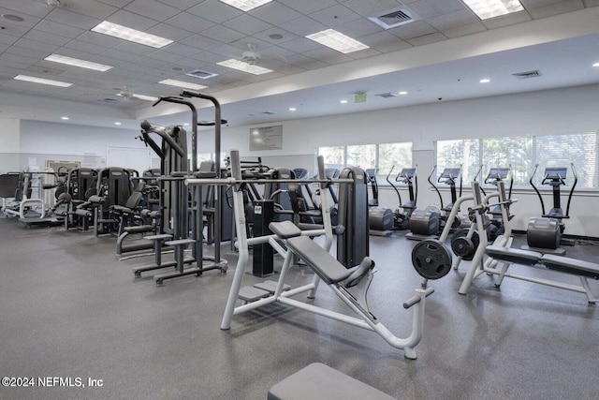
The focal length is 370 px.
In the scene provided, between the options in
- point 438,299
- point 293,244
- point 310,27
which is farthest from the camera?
point 310,27

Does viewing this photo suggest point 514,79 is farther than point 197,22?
Yes

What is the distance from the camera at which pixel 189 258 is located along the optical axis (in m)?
4.94

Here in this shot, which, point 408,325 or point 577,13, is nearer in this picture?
point 408,325

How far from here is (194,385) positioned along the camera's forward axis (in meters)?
2.13

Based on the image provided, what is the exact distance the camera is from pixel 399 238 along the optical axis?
7547 mm

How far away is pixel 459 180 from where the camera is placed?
9.00 meters

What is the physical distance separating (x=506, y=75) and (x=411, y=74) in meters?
1.70

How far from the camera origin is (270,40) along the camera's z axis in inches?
244

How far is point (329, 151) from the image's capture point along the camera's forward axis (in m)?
11.4

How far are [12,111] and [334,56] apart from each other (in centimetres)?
1028

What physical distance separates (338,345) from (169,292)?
2.06 metres

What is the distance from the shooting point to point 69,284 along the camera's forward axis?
4117 millimetres

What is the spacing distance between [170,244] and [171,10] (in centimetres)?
332

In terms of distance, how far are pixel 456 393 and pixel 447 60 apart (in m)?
5.34

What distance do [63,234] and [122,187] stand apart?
153 cm

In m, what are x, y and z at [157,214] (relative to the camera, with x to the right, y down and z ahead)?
(-1.94, 0.20, 5.01)

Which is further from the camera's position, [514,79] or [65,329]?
[514,79]

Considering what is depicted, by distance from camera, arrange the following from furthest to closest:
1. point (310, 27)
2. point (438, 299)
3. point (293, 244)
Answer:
point (310, 27)
point (438, 299)
point (293, 244)

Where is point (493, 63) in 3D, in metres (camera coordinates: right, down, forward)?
(3.16, -2.22, 5.95)

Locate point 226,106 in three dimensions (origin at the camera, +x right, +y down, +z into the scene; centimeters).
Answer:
(-196, -253, 988)

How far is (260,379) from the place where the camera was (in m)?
2.19

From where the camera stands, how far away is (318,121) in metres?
11.5
